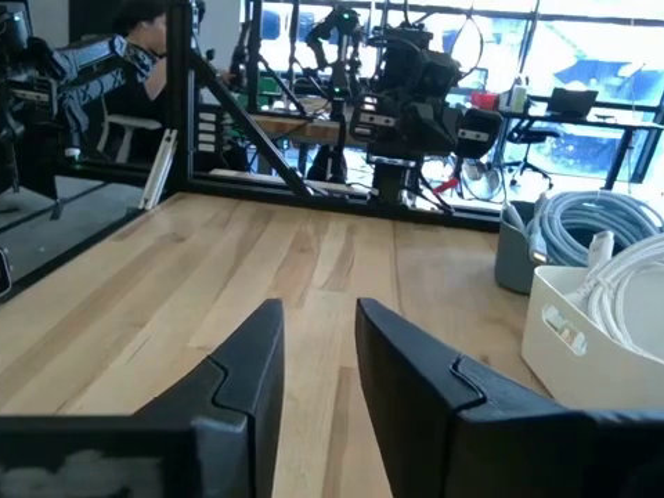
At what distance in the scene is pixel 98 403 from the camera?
0.987 ft

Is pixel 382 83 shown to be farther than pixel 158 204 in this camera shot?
No

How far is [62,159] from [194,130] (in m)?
0.278

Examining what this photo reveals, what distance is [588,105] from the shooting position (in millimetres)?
3697

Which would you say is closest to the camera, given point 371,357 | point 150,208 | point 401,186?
point 371,357

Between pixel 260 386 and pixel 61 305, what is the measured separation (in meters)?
0.419

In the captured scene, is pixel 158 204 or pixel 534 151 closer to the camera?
pixel 158 204

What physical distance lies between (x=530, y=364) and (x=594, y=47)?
4.105 metres

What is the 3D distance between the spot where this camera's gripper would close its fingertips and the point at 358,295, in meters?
0.394

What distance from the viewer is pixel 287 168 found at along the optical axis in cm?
74.7

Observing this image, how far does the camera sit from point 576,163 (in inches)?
151.92

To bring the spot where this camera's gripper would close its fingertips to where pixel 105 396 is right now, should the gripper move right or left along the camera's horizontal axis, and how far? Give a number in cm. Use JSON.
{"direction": "left", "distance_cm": 16.1}

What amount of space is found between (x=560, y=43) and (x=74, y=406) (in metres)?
4.289

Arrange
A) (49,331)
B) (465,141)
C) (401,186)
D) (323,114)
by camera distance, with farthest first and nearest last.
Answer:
1. (323,114)
2. (401,186)
3. (465,141)
4. (49,331)

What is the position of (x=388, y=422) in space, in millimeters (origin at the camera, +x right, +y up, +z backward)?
(11, -35, -91)

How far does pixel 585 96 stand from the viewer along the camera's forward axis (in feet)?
12.073

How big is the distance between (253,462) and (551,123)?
4249 mm

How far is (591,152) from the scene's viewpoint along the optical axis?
12.514ft

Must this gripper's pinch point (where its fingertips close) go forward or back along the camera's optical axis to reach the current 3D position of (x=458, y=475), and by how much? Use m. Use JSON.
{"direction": "back", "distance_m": 0.044}

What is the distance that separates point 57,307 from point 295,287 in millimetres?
240

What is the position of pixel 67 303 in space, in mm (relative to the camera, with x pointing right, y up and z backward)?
(-254, -52, -406)

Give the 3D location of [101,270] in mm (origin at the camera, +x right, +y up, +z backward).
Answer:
(-255, -24, -475)

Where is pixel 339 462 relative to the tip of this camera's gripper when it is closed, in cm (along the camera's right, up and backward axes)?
(0.5, -11.9, -17.9)

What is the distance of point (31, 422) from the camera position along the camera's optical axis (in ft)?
0.110

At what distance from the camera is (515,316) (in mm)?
500

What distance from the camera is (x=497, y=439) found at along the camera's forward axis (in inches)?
2.20

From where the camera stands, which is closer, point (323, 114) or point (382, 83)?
point (382, 83)
